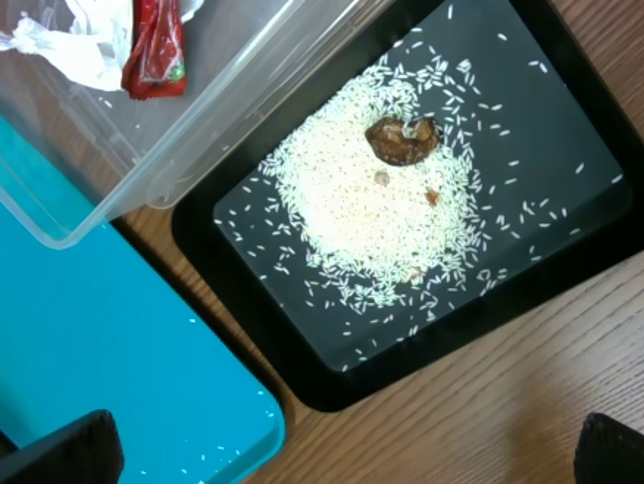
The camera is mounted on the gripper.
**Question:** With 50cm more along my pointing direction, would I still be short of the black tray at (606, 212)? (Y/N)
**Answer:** N

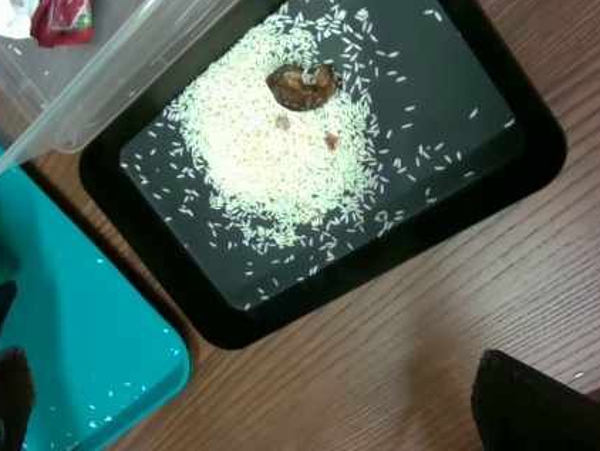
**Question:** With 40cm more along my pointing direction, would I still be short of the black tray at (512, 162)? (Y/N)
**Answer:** N

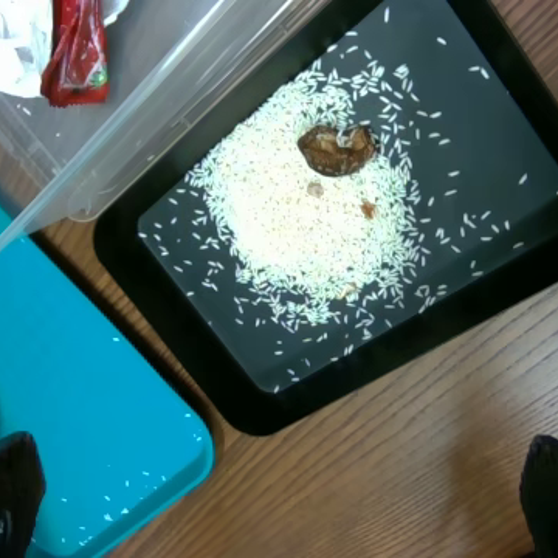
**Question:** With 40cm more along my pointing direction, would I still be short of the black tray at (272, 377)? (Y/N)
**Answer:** N

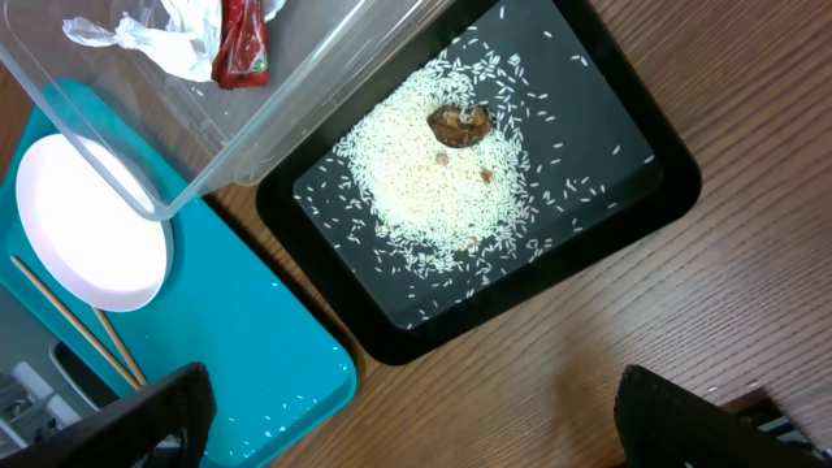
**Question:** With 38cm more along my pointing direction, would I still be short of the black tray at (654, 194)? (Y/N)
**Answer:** N

